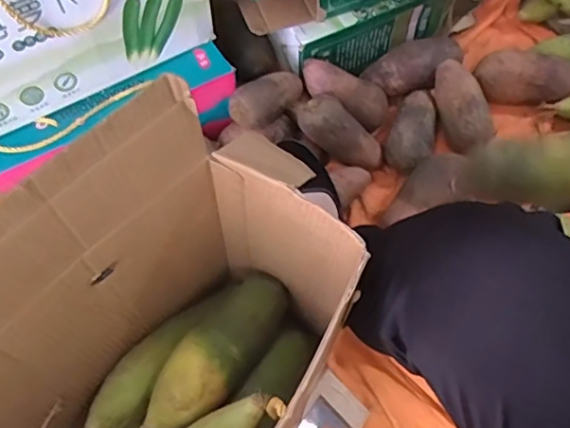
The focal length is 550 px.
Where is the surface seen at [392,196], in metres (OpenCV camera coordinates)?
(0.159, -0.026, 0.818)

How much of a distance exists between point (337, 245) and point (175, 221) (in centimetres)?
12.8

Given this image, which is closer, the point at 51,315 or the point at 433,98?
the point at 51,315

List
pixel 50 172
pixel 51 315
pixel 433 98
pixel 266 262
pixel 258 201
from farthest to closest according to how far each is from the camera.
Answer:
1. pixel 433 98
2. pixel 266 262
3. pixel 258 201
4. pixel 51 315
5. pixel 50 172

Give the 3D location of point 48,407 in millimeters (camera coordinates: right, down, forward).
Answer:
(-186, 153, 435)

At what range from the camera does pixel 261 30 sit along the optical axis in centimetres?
78.0

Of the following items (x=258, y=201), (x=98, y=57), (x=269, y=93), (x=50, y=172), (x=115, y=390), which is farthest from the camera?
(x=269, y=93)

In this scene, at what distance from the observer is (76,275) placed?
1.214 ft

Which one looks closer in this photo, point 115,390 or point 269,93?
point 115,390

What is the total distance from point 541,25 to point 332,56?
1.343ft

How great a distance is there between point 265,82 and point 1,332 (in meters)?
0.51

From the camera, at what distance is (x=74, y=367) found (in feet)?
1.45

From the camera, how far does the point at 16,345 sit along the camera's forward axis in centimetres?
36.2

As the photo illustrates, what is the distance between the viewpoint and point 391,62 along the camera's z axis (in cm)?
86.0

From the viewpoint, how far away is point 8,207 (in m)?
0.28

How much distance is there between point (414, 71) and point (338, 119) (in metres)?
0.18

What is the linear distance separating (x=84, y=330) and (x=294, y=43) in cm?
53.0

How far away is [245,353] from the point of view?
0.48m

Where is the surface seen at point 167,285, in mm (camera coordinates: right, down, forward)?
(-106, 64, 496)

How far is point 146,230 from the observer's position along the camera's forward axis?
40.5 cm

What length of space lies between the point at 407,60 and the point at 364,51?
69mm

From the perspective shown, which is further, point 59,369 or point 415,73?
point 415,73

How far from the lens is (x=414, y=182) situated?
2.570 feet
